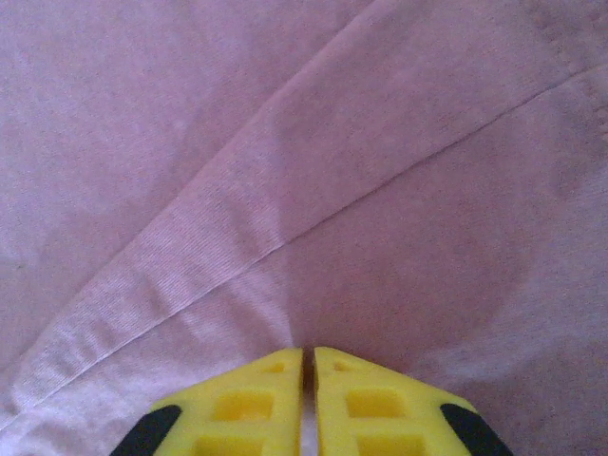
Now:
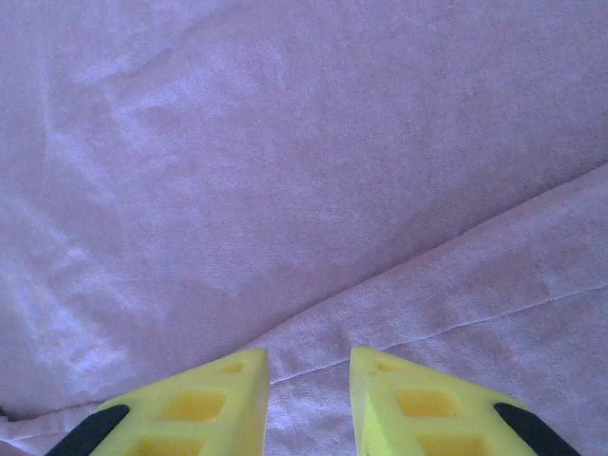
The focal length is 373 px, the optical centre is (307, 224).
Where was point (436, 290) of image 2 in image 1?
[238, 206]
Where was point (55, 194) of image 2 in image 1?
out of view
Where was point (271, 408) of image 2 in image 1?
[101, 395]
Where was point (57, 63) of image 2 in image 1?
out of view
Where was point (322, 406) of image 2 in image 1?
[152, 382]
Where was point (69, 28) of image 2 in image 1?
out of view
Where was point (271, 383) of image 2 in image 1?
[93, 365]
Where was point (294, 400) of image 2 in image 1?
[122, 381]
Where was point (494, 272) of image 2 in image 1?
[296, 167]
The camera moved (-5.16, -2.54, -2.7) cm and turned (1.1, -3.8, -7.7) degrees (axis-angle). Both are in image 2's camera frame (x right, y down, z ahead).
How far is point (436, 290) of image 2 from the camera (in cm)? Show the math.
Same point in image 1: (238, 206)
Lens distortion: small
Corrected for the turn = (238, 206) rotated by (-1.1, 3.8, 7.7) degrees = (266, 206)
Disparity in x = 266 - 436 = -170 px
Pixels from centre = 266 - 307 = -41 px
Depth = (focal length · move right - pixels from centre · move ahead) / disparity = (373 · (-5.16) - (-41) · (-2.7)) / (-170) = (-1924.68 - 110.7) / (-170) = -2035.38 / (-170) = 12.0 cm
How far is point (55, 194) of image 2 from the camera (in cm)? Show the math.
Same point in image 1: out of view, so can't triangulate
Depth by eye ≈ 18.5 cm
